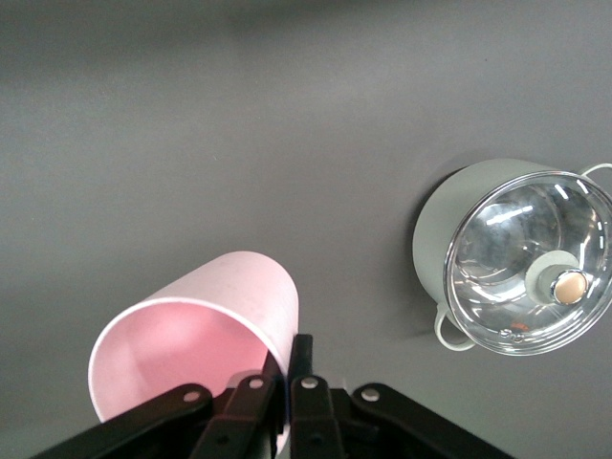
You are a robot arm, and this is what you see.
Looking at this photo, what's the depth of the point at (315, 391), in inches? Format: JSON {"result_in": 6.0}
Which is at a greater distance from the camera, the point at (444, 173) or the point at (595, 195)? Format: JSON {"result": "point at (444, 173)"}
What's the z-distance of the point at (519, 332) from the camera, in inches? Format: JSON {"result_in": 19.2}
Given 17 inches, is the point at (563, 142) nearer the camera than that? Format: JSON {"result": false}
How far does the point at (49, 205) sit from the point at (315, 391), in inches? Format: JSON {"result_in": 21.0}
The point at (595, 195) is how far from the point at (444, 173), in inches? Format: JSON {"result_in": 7.5}
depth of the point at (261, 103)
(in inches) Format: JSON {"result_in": 20.1}
